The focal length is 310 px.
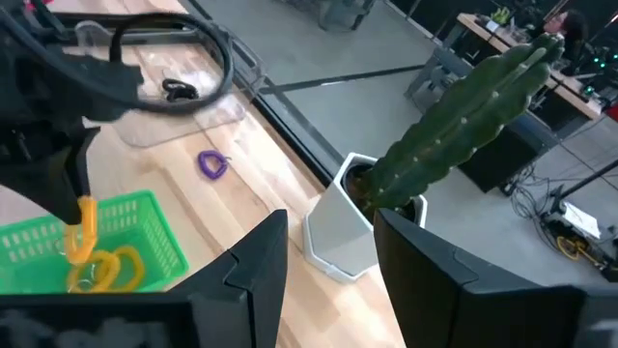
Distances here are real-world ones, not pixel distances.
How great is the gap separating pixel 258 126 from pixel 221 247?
26.9cm

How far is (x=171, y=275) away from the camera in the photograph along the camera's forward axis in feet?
1.069

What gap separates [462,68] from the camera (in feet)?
9.024

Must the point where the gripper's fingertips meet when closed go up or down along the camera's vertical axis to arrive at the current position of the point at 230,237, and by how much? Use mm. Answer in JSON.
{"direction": "down", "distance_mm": 73}

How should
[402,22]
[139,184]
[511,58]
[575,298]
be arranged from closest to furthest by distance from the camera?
[575,298] → [511,58] → [139,184] → [402,22]

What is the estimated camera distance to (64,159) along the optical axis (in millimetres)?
233

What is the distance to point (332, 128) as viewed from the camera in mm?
2305

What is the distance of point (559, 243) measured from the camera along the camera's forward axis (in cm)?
255.9

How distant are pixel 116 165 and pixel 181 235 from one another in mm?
138

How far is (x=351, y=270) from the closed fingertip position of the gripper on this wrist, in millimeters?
359

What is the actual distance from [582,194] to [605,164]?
80.9 cm

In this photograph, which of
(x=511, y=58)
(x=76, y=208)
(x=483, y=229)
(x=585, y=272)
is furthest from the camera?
(x=585, y=272)

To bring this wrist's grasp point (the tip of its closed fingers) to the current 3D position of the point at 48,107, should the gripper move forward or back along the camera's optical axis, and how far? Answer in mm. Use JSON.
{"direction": "forward", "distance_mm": 107}

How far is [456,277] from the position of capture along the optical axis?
63mm

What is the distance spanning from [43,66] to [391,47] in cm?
426.3

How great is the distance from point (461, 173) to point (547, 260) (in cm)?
89.1

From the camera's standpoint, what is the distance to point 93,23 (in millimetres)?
558

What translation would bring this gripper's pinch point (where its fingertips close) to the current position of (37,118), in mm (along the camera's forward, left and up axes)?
(103, 195, 55)

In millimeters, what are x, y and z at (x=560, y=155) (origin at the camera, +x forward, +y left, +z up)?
(3526, -2866, 186)

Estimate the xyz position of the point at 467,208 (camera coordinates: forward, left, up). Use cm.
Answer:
(237.9, -121.7, -27.8)

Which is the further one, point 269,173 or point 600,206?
point 600,206

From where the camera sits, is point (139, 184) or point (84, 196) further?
point (139, 184)

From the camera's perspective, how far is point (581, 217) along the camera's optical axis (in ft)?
8.731

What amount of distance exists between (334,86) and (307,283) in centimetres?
246.1

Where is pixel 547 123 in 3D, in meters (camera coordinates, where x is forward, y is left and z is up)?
(2.548, -1.968, 0.396)

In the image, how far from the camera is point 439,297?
0.220 ft
